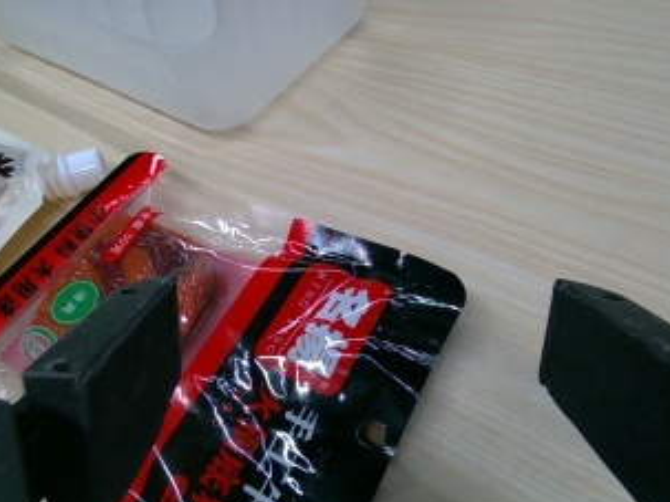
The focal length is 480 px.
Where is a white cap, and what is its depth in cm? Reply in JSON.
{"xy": [74, 175], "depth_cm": 21.1}
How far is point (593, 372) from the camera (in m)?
0.08
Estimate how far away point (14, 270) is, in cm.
18.3
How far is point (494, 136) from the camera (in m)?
0.22
